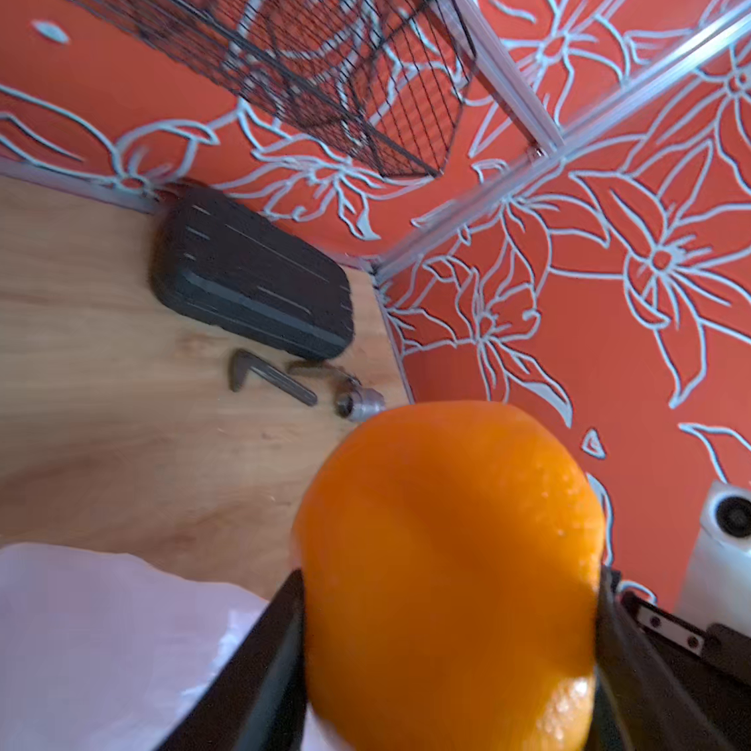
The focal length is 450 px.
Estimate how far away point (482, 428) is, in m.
0.090
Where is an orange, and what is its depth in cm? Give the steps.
Position in the image: (450, 523)
Endpoints: (303, 576), (598, 576)
Apparent size = 598 − 303 = 295 px
Physical size ≈ 5.4 cm
Depth = focal length × physical size / apparent size = 450 × 5.4 / 295 = 8.2 cm
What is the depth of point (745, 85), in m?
0.616
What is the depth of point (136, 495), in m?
0.394
